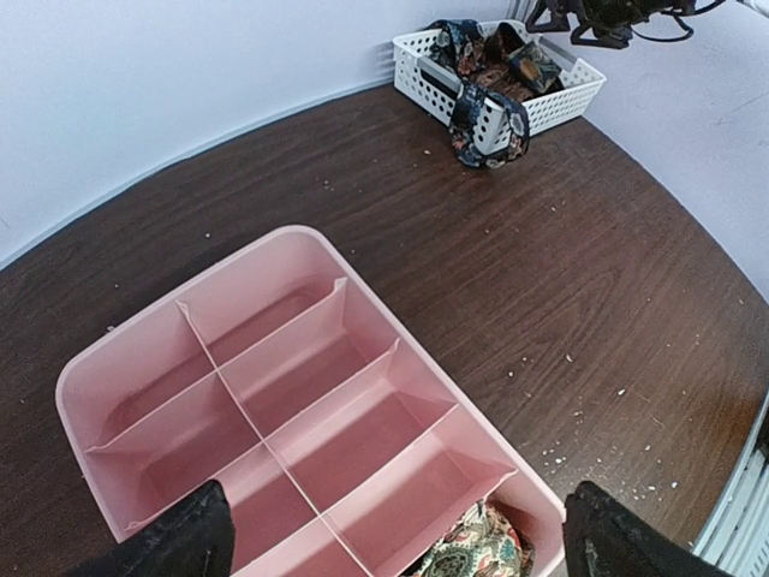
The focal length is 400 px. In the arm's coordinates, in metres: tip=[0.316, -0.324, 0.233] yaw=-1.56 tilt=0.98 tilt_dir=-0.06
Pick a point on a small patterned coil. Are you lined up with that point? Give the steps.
Small patterned coil: pixel (481, 547)
Spot straight below the gripper: (366, 518)
Error right in the picture: about 0.068 m
Error up in the picture: about -0.020 m
Picture right, in the arm's axes = (cos(yaw), sin(yaw)) = (cos(-1.56), sin(-1.56)) = (0.011, -1.000)
Picture up, in the arm's axes = (-sin(yaw), cos(yaw)) = (1.000, 0.011)
Move = error right * picture right + error up * picture up = 0.068 * (0.011, -1.000) + (-0.020) * (1.000, 0.011) = (-0.019, -0.068) m
Goal = tip + move = (0.316, -0.324) + (-0.019, -0.068) = (0.297, -0.392) m
Distance to move = sqrt((-0.019)^2 + (-0.068)^2) = 0.071 m
Lined up (within 0.02 m)? 0.071 >= 0.02, so no
